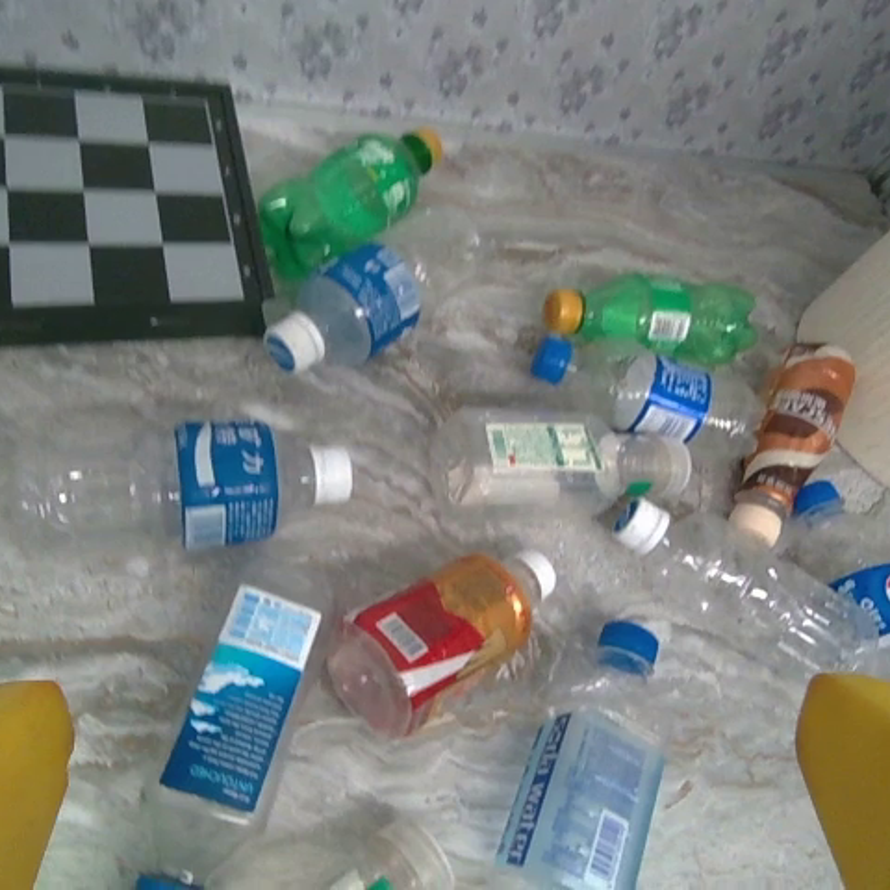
Q: Which edge of the blue-labelled bottle seen at [356, 306], left or right as the camera sees it, should a person grab to hold it at the end farthest from the gripper?
A: left
Q: If I put my fingers on the left side of the green bottle seen at [319, 214], from the camera's view, are they between the green bottle seen at [319, 214] and the orange cap seen at [566, 305]?
A: no
Q: Camera's view: is rightward or leftward the way to push the blue-labelled bottle seen at [356, 306] so it ends up touching the orange cap seen at [566, 305]?
A: rightward
